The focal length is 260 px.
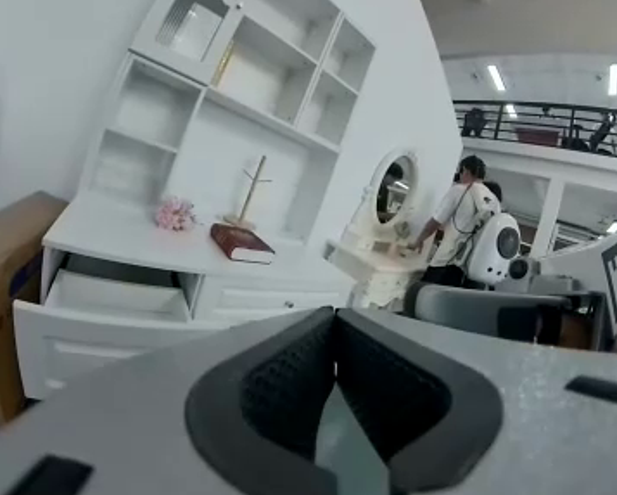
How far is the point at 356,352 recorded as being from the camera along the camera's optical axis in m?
0.100

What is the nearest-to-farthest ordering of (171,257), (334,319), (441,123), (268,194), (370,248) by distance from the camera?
1. (334,319)
2. (171,257)
3. (268,194)
4. (370,248)
5. (441,123)

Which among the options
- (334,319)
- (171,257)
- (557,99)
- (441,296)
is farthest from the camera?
(557,99)

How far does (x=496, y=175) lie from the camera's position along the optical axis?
4.145m

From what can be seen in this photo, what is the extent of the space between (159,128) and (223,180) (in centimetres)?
37.9

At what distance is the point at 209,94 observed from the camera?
88.0 cm

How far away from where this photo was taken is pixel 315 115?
52.32 inches

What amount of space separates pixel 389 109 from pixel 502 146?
11.747 feet

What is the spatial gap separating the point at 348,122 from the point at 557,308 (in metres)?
1.272

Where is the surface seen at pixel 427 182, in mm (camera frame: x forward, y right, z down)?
(2281, 1141, -588)

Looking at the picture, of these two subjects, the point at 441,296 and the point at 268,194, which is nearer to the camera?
the point at 441,296

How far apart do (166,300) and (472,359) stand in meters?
0.725

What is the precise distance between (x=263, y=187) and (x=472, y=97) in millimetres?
5590

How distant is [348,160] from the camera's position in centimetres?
162.5

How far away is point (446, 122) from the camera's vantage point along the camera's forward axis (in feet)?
7.147

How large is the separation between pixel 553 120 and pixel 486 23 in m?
2.365

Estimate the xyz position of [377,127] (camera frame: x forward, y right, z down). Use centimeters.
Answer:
(166.3, 49.0, -83.9)

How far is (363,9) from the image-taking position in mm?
1208

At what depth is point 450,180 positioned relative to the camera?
257.2cm

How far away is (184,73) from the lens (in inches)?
28.23

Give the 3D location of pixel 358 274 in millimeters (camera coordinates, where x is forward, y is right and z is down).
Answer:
(1592, 301, 168)

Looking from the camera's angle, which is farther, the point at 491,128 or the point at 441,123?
the point at 491,128
